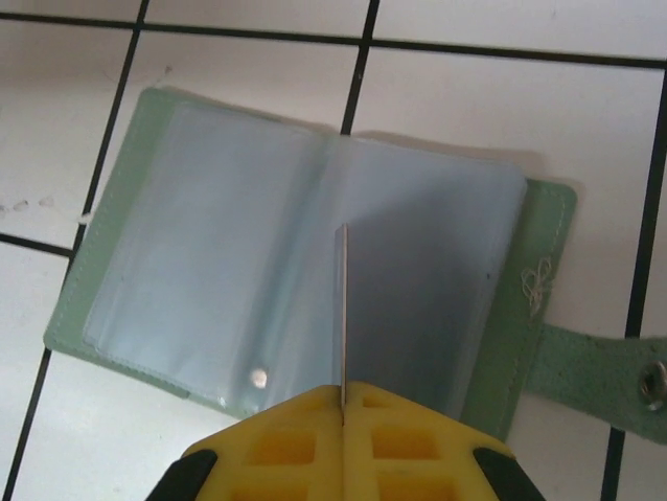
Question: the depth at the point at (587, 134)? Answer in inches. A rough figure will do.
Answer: Around 5 inches.

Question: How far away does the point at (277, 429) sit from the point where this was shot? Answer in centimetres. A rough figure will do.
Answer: The depth is 7 centimetres.

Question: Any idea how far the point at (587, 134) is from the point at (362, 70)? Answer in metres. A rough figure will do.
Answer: About 0.08 metres, straight-line.

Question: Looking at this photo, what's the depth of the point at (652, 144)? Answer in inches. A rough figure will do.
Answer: It's about 5 inches away.

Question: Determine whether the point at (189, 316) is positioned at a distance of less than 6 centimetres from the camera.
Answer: No.

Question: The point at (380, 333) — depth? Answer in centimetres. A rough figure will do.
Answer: 13 centimetres or so.

